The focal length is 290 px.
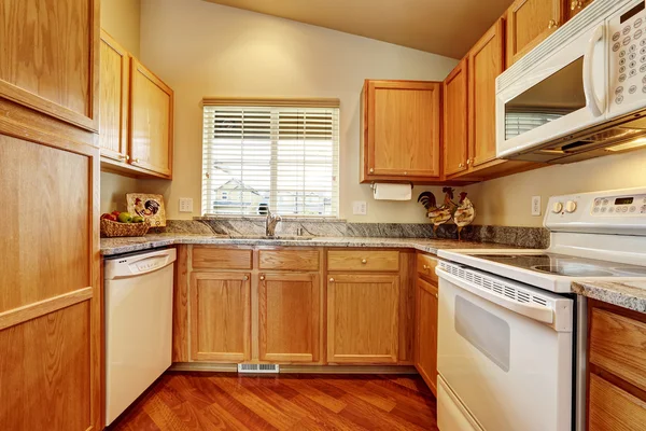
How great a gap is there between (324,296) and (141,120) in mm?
1744

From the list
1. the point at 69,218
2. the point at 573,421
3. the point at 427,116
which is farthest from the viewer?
the point at 427,116

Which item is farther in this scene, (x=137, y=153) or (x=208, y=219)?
(x=208, y=219)

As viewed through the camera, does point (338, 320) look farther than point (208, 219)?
No

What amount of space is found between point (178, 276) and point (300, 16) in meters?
2.23

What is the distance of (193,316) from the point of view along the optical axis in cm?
195

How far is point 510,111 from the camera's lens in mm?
1325

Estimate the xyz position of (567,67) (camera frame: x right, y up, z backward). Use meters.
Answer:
(0.85, 0.51, -1.02)

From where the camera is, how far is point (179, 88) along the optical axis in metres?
2.51

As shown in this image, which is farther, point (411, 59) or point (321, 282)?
point (411, 59)

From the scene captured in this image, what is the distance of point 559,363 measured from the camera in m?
0.74

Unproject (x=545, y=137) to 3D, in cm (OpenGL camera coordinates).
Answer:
(85, 30, -112)

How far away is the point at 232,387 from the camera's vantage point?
5.97ft

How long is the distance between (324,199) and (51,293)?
71.4 inches

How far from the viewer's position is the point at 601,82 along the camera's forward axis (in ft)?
2.93

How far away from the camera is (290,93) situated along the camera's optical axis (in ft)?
8.22

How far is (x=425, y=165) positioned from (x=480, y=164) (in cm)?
52

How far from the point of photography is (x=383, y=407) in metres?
1.65

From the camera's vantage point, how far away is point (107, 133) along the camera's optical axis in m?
1.71

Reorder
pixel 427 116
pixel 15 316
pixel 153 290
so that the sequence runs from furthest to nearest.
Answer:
pixel 427 116, pixel 153 290, pixel 15 316

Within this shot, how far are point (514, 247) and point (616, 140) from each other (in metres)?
0.83

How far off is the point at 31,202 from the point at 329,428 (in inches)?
62.8

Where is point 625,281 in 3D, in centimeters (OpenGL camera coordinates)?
(74, -16, -72)
